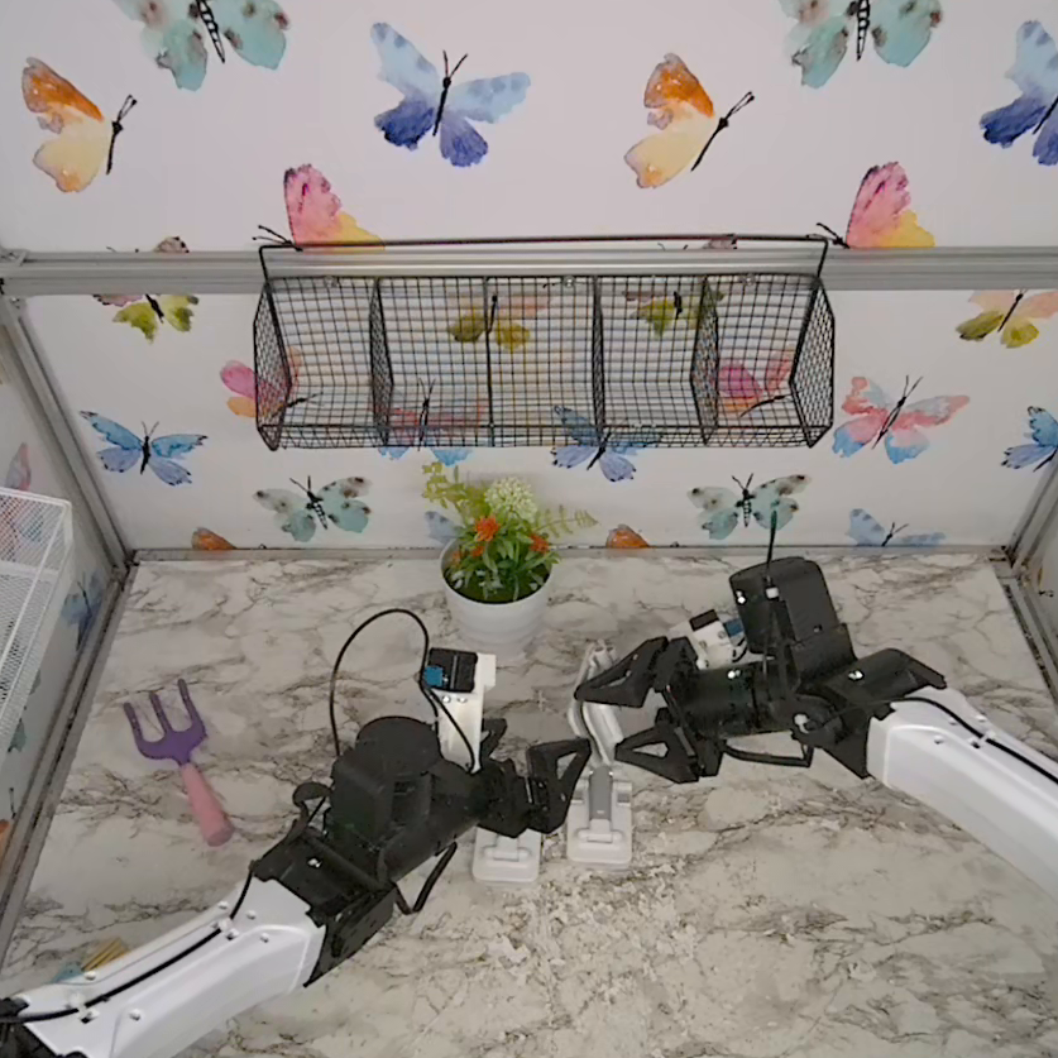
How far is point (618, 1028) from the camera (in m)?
0.862
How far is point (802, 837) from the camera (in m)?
0.985
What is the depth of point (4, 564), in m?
0.833
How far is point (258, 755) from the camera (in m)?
1.042
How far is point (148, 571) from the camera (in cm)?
122.7
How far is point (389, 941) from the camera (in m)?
0.915
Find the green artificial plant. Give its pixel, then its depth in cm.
(507, 553), 98.3 cm
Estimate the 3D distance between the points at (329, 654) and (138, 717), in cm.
22.3
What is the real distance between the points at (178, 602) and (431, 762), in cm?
68.3
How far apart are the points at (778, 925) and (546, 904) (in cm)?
22.4
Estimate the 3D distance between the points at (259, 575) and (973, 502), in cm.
91.6
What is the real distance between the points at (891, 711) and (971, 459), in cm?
70.2
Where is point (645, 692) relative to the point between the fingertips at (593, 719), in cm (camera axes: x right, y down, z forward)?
3.6, -2.7, -7.0
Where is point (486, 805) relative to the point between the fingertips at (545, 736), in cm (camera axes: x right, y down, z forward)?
-4.7, 4.5, -8.6
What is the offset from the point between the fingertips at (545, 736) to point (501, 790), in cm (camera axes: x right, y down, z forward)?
-3.5, 3.1, -9.8
